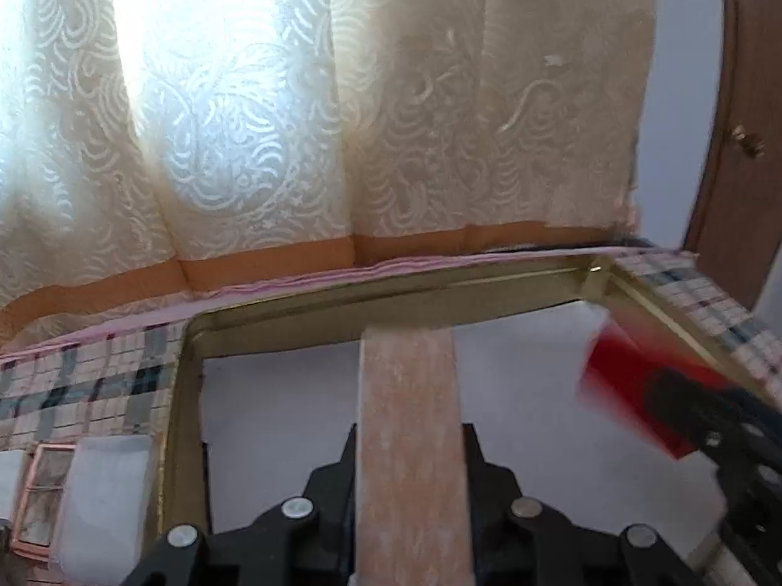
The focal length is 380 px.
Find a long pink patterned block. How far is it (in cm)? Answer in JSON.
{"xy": [409, 475], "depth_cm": 7.9}
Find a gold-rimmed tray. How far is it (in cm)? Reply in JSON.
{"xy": [359, 293], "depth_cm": 22.0}
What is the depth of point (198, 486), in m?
0.14
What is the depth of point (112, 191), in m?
0.20
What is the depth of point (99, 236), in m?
0.21
